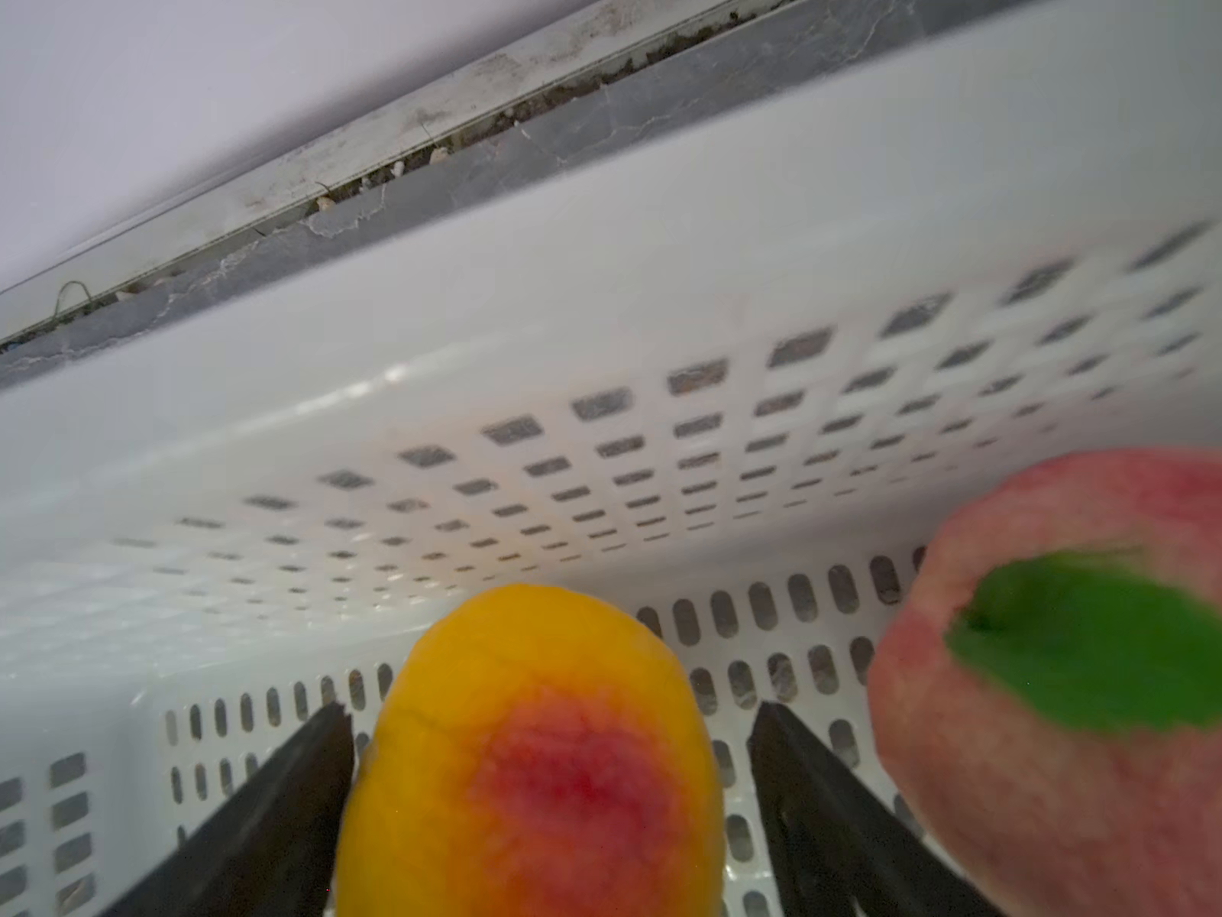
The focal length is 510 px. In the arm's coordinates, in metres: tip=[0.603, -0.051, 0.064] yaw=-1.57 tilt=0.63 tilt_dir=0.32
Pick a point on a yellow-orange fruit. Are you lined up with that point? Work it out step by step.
Yellow-orange fruit: pixel (536, 797)
Where the gripper would land, going straight down: (551, 739)
Error right in the image ~ 0.002 m
Error up in the image ~ -0.001 m
Image right, in the arm's axes = (cos(yaw), sin(yaw)) = (cos(-1.57), sin(-1.57)) = (0.001, -1.000)
Image up, in the arm's axes = (-sin(yaw), cos(yaw)) = (1.000, 0.001)
Move = error right * image right + error up * image up = 0.002 * (0.001, -1.000) + (-0.001) * (1.000, 0.001) = (-0.001, -0.002) m
New position = tip + move = (0.603, -0.051) + (-0.001, -0.002) = (0.602, -0.053) m
Distance to move = sqrt((-0.001)**2 + (-0.002)**2) = 0.002 m
Lined up (within 0.02 m)? 0.002 < 0.02, so yes
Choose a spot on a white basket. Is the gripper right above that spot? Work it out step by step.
White basket: pixel (674, 383)
Where the gripper would land, going straight down: (551, 739)
Error right in the image ~ 0.023 m
Error up in the image ~ 0.050 m
Image right, in the arm's axes = (cos(yaw), sin(yaw)) = (cos(-1.57), sin(-1.57)) = (0.001, -1.000)
Image up, in the arm's axes = (-sin(yaw), cos(yaw)) = (1.000, 0.001)
Move = error right * image right + error up * image up = 0.023 * (0.001, -1.000) + 0.050 * (1.000, 0.001) = (0.050, -0.023) m
New position = tip + move = (0.603, -0.051) + (0.050, -0.023) = (0.653, -0.074) m
Distance to move = sqrt(0.050**2 + (-0.023)**2) = 0.055 m
Lined up (within 0.02 m)? 0.055 >= 0.02, so no
